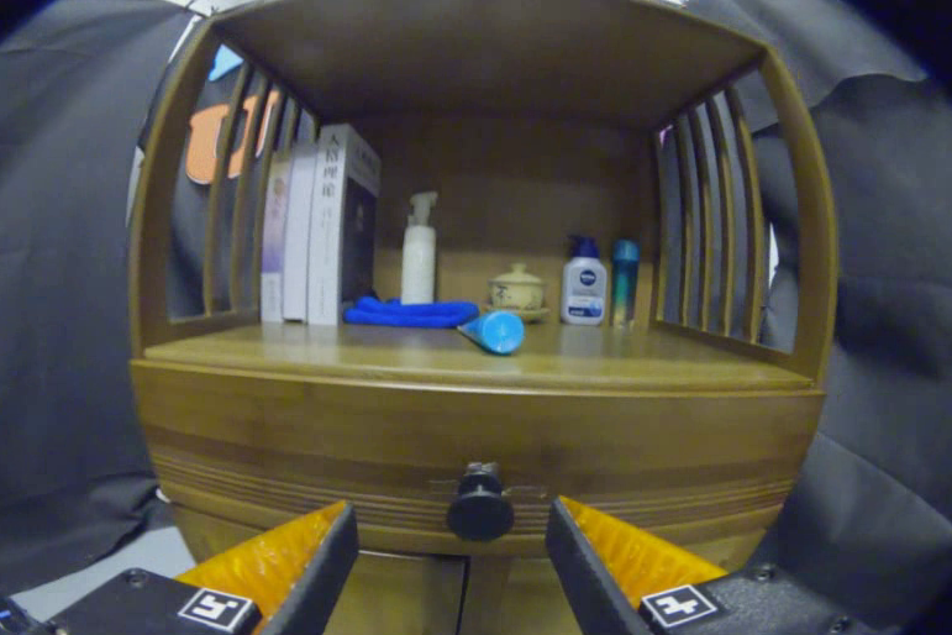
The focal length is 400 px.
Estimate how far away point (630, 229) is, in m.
0.532
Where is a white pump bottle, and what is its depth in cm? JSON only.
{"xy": [417, 251], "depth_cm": 51.8}
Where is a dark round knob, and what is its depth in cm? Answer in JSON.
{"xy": [479, 503], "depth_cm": 17.2}
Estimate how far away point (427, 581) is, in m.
0.239
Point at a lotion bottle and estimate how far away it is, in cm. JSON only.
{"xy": [584, 282], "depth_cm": 52.0}
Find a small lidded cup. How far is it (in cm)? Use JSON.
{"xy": [515, 290], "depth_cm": 48.7}
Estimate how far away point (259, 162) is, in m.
0.379
